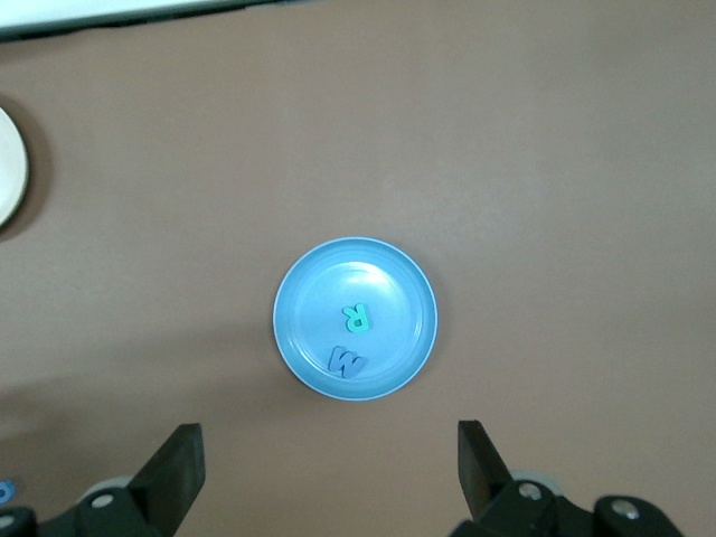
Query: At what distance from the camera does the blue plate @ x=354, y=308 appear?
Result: 53.9 centimeters
